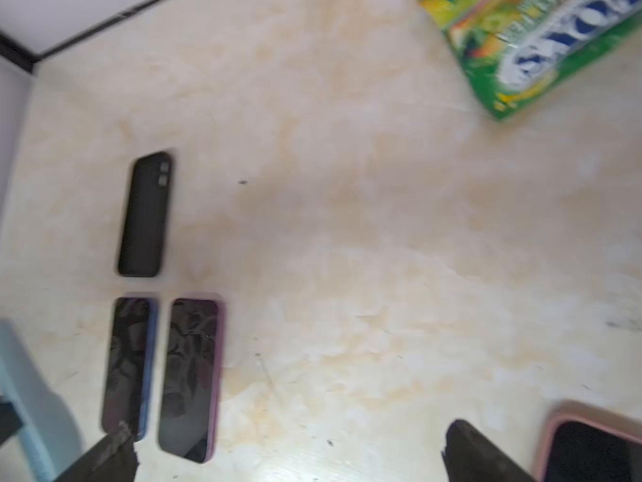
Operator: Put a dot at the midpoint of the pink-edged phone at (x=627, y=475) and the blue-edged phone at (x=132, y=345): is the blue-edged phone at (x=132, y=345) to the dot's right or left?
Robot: left
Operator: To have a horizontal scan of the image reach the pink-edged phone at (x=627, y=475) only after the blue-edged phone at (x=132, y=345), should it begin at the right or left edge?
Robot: left
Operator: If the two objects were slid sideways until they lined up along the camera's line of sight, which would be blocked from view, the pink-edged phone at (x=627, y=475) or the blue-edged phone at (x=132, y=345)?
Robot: the blue-edged phone
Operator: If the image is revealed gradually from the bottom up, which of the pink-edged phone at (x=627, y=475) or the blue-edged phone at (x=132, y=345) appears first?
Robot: the pink-edged phone
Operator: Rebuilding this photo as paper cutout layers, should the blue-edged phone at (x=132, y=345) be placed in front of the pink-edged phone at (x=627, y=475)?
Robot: no
